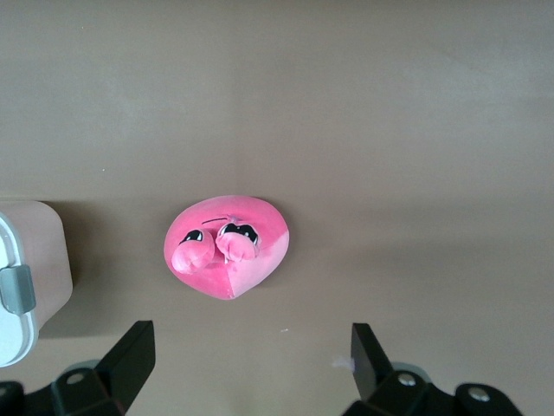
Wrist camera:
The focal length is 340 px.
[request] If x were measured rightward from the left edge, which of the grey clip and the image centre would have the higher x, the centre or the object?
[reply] the centre
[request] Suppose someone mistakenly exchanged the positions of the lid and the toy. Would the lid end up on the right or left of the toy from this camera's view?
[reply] right
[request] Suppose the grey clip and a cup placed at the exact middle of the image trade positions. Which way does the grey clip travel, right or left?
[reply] right
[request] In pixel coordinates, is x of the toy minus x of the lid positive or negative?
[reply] positive
